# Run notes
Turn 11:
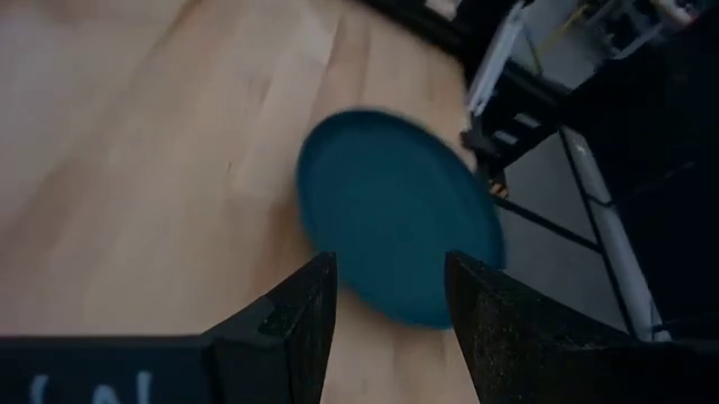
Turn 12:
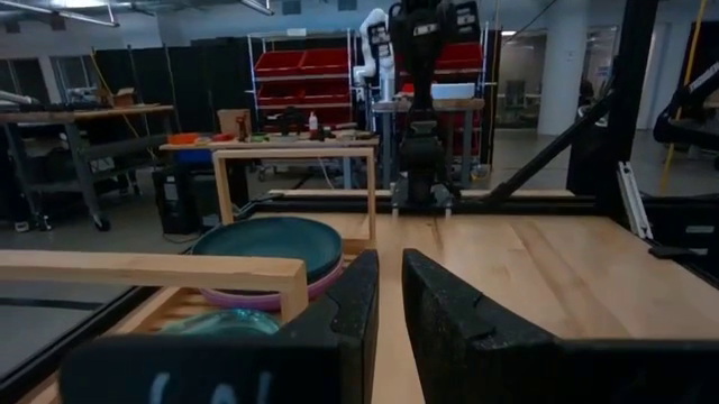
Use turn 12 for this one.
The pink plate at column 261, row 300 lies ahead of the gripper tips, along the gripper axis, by 249 mm.
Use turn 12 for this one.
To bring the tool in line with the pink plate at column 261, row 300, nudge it left.
